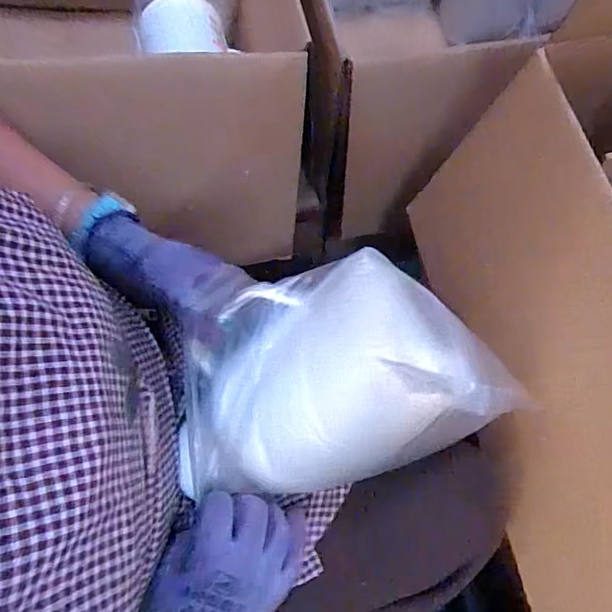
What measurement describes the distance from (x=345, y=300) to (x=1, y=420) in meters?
0.220

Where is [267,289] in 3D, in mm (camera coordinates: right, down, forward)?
(-29, -12, 369)

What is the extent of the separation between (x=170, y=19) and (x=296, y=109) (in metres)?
0.321

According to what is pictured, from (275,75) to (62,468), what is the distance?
0.465 m

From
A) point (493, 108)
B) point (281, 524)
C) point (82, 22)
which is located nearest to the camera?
point (281, 524)

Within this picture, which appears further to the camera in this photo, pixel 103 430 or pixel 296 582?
pixel 296 582

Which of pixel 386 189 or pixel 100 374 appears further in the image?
pixel 386 189

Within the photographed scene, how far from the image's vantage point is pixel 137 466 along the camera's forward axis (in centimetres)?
29.7

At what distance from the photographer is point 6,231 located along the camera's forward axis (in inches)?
9.78

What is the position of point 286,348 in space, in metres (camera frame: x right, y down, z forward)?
(-0.014, 0.030, 0.353)

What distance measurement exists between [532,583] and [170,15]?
0.849 meters

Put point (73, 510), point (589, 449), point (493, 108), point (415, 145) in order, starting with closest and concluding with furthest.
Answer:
point (73, 510)
point (589, 449)
point (493, 108)
point (415, 145)

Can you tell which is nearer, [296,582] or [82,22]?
[296,582]

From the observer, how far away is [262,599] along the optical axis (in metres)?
0.347

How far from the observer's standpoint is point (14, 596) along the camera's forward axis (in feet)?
0.643

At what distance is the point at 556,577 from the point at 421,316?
25.9 centimetres

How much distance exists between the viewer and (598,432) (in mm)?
407

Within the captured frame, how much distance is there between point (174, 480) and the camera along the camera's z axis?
38.2 centimetres

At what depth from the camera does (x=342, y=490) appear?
0.407 meters

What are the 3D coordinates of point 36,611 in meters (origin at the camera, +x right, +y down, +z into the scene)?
(-0.114, 0.129, 0.207)

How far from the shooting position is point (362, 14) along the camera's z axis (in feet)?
2.880

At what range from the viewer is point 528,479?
1.449ft

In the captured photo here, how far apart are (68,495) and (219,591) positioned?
15.2 centimetres
